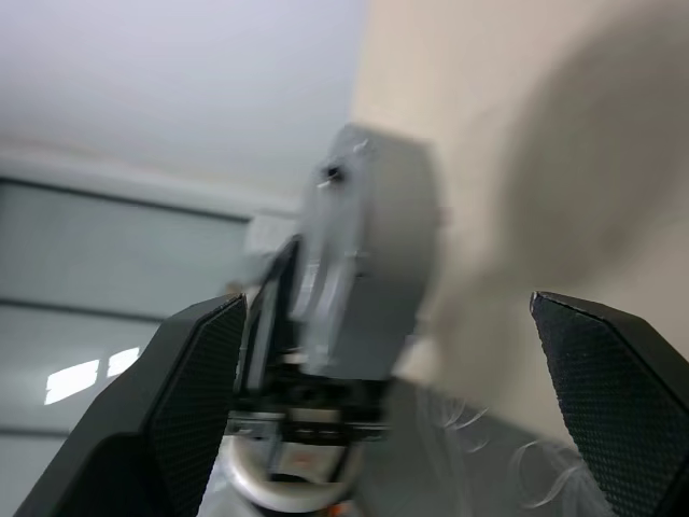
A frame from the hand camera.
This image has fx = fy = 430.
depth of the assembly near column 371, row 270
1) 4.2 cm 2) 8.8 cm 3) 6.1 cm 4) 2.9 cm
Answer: 2
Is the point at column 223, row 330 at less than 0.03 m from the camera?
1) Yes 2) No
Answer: 2
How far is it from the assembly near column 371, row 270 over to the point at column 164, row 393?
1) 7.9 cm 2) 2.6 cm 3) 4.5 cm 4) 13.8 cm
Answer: 3
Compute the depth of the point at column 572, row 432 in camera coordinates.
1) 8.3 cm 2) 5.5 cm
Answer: 1
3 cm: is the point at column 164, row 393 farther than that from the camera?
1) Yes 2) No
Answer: 1
